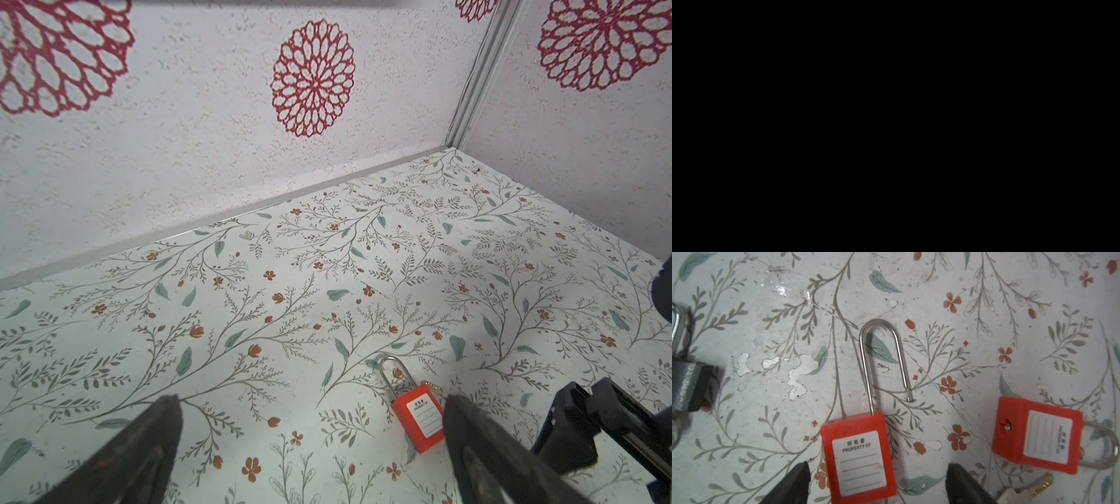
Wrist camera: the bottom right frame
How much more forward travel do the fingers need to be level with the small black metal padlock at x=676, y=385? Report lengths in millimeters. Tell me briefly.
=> The small black metal padlock at x=676, y=385: 34 millimetres.
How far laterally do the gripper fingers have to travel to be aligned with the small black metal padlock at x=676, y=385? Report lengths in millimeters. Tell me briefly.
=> 119 millimetres to the left, roughly.
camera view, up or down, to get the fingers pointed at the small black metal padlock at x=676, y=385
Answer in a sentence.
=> I'd say up.
